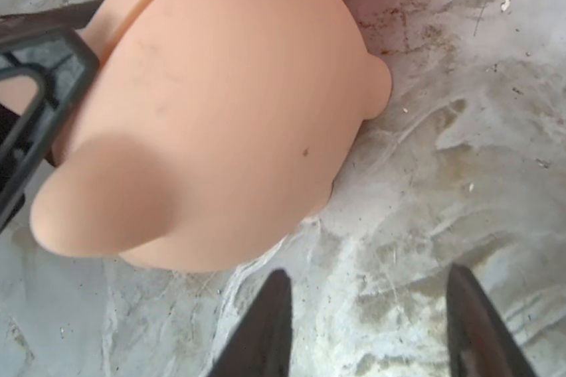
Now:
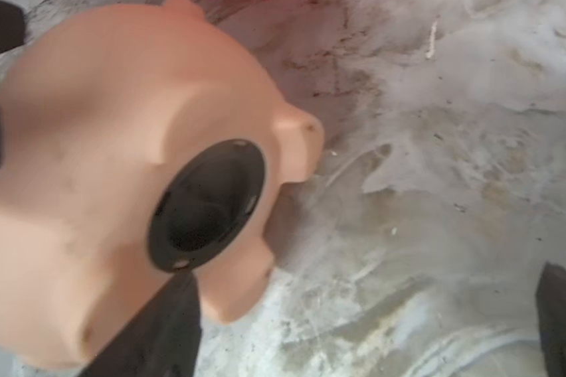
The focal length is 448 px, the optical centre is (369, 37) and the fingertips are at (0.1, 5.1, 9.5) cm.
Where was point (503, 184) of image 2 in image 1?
out of view
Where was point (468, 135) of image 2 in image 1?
[550, 88]
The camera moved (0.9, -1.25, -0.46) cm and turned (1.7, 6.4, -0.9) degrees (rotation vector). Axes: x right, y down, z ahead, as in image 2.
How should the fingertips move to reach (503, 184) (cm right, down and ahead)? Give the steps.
Match in image 1: out of view, so can't triangulate
Depth by eye: about 16.9 cm
Right of the camera: about 5.1 cm
Down from the camera: about 5.2 cm
Offset = (right, down, depth) - fingertips = (5.1, 5.2, 16.9) - (0.1, 5.1, 9.5) = (5.0, 0.1, 7.4) cm
If I closed now, would that point be between the fingertips? no
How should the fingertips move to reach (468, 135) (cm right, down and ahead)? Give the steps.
Match in image 1: (550, 88)
Lens distortion: small, but non-square pixels can throw off triangulation
Depth by eye: about 18.0 cm
Right of the camera: about 4.0 cm
Down from the camera: about 3.7 cm
Offset = (right, down, depth) - fingertips = (4.0, 3.7, 18.0) - (0.1, 5.1, 9.5) = (3.9, -1.4, 8.5) cm
If I closed now, would that point be between the fingertips? no
